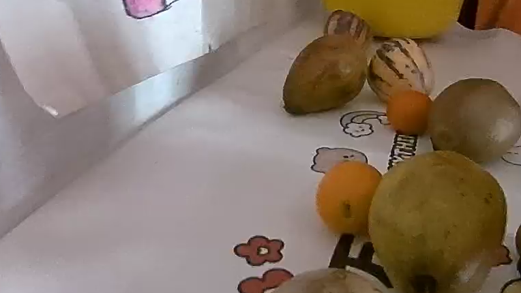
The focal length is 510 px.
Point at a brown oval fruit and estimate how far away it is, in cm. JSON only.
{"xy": [326, 75], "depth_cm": 34.3}
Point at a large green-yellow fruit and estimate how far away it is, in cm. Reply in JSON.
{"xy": [436, 208], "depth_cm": 17.4}
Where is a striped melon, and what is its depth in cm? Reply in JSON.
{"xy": [398, 63], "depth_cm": 35.9}
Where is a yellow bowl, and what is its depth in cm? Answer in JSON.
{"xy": [402, 2], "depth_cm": 51.6}
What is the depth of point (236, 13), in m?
0.41
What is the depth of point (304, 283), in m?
0.14
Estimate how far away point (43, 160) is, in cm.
23.7
